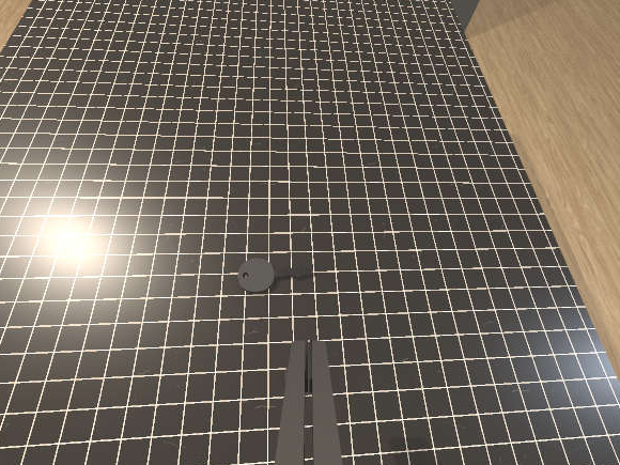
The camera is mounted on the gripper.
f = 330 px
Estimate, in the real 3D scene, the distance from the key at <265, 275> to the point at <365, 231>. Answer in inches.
Close to 3.4 in.
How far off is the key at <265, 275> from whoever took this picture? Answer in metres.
Estimated at 0.234 m.
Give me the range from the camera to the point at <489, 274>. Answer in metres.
I'd say 0.251 m.
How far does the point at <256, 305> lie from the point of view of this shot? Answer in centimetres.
22.7 cm, roughly.
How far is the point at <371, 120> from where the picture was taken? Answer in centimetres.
32.2 cm from the camera.
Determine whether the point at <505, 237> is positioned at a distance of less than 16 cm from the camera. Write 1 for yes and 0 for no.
0
